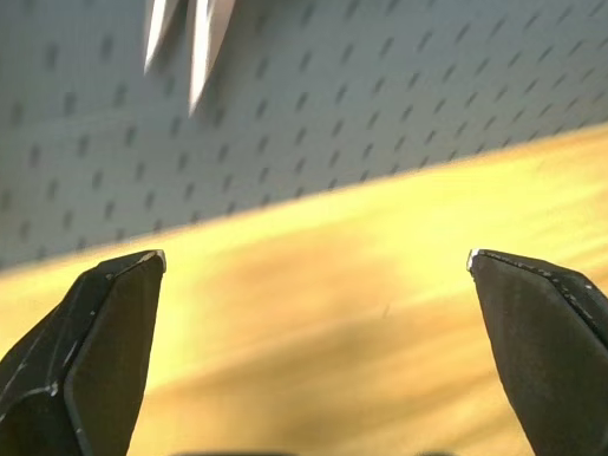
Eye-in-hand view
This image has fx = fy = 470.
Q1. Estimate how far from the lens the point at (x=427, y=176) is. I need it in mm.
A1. Approximately 345 mm

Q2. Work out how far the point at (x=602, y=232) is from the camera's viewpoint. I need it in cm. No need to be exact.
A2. Approximately 31 cm

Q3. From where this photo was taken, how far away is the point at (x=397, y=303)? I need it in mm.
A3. Approximately 272 mm

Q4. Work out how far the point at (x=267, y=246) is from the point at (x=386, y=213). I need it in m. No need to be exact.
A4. Approximately 0.09 m

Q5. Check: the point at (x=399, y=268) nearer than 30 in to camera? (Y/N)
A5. Y

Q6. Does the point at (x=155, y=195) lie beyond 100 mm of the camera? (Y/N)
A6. Y

